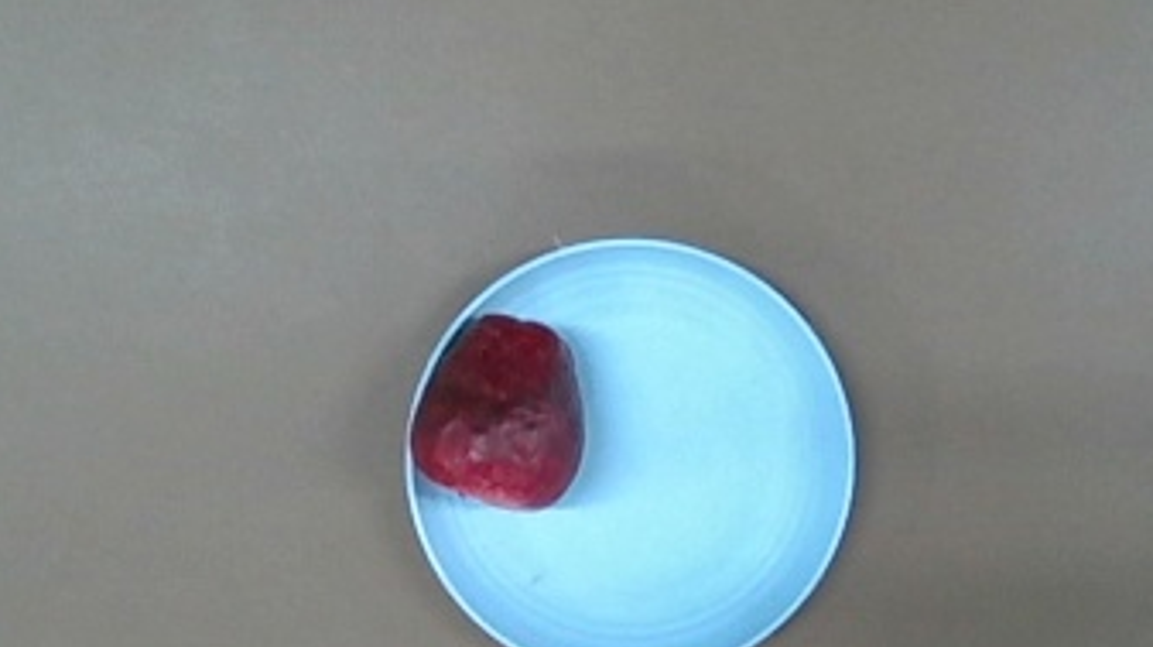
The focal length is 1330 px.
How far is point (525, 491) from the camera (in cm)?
53.4
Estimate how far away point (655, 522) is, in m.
0.613
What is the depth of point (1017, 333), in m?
0.613
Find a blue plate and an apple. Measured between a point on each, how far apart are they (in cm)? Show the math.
Blue plate: at (696, 528), depth ≈ 61.3 cm
Apple: at (497, 426), depth ≈ 52.0 cm
Gap in the image plane ≈ 9.2 cm
Depth gap = 61.3 - 52.0 = 9.3 cm
Total distance = √(gap in the image plane² + depth gap²) = √(9.2² + 9.3²) = 13.1 cm
